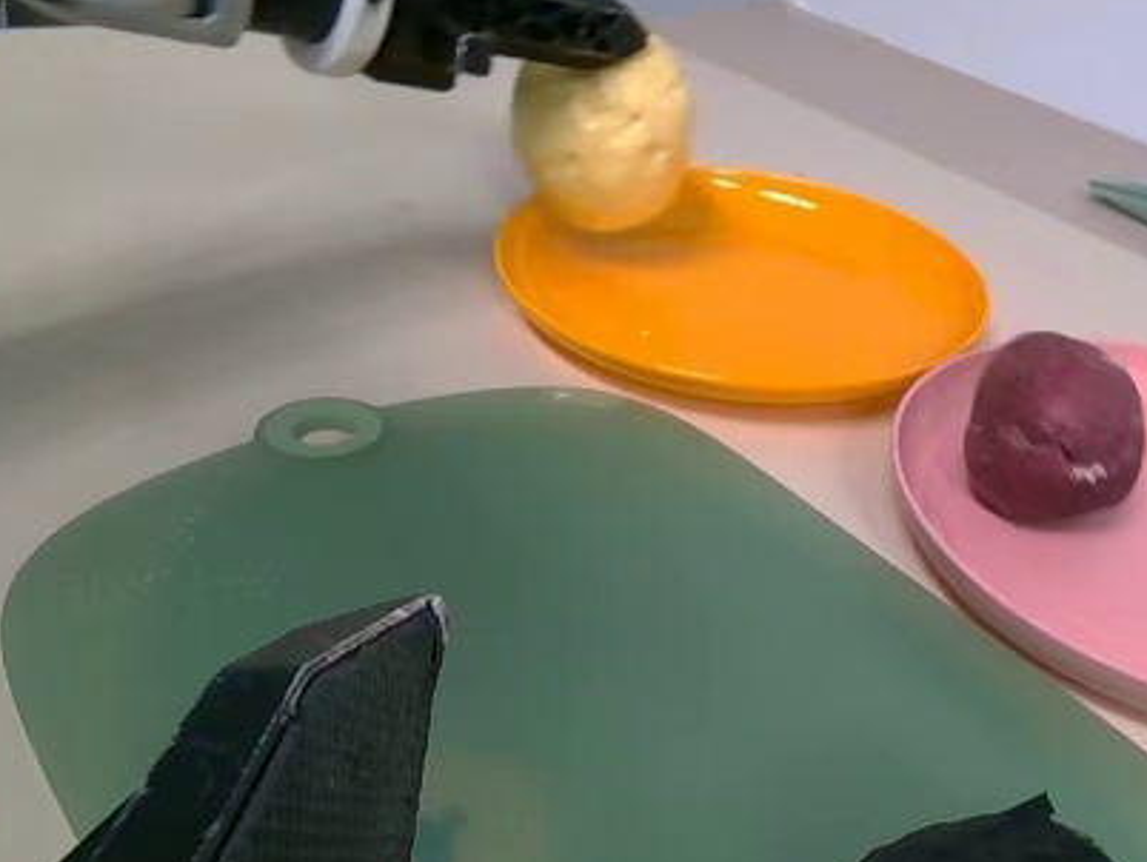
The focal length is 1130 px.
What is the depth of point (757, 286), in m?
0.47
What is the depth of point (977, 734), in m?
0.28
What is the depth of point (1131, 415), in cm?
32.3
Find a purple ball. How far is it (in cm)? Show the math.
Position in the image: (1057, 438)
Endpoints: (1054, 335), (1054, 520)
Size in the image = 520 − 335 = 185 px
Physical size ≈ 5.6 cm
Distance = focal length × physical size / size in the image = 1130 × 5.6 / 185 = 34.2 cm
